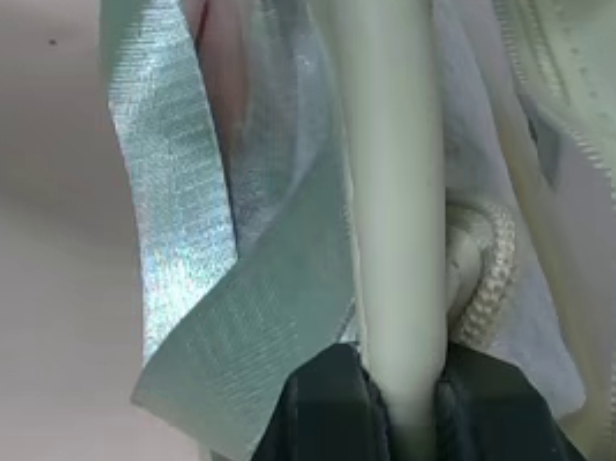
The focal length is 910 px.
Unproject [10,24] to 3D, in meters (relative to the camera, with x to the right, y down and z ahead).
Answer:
(-0.105, -0.072, 0.323)

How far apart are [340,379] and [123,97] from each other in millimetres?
145

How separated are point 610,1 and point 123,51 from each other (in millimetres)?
122

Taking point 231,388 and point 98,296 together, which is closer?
point 231,388

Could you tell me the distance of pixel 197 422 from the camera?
0.152 metres

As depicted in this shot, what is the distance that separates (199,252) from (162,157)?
0.082 ft

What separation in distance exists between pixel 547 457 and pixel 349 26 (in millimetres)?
46

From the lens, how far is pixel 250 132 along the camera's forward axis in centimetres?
16.3

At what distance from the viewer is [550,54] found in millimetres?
119

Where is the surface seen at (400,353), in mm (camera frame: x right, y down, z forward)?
(8, 11, 83)

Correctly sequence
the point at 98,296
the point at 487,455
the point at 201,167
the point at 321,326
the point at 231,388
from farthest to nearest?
1. the point at 98,296
2. the point at 201,167
3. the point at 231,388
4. the point at 321,326
5. the point at 487,455

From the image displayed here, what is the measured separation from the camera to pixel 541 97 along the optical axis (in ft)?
0.372

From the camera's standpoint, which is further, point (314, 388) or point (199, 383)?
point (199, 383)

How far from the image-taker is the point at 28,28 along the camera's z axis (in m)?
0.322

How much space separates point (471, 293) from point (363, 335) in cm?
1.5

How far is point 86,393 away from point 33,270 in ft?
0.142

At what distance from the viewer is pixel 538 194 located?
0.106 m

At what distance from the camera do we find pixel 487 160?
106 millimetres

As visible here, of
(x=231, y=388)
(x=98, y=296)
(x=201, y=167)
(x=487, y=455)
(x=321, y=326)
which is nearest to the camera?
(x=487, y=455)

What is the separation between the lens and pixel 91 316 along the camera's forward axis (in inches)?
10.12

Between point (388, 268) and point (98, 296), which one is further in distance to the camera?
point (98, 296)

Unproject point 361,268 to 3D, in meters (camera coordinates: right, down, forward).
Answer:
(0.005, 0.004, 0.087)

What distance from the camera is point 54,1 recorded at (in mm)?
331
